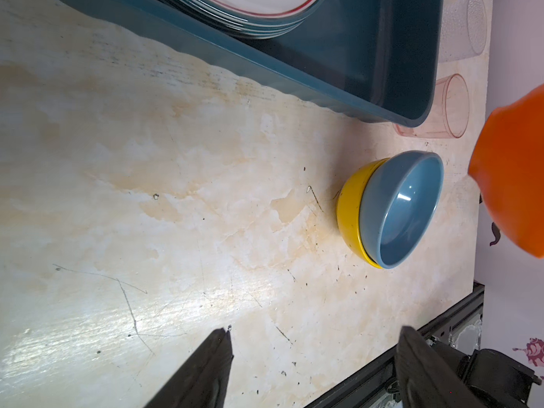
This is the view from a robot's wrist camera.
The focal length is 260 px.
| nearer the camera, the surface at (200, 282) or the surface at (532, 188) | surface at (532, 188) |
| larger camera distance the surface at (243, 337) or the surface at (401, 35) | surface at (401, 35) |
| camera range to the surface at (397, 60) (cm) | 30.0 |
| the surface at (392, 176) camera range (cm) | 21.5 |
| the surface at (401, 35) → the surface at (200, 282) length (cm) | 34.3 |
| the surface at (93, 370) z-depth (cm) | 19.5 |
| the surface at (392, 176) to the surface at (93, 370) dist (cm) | 25.8 |
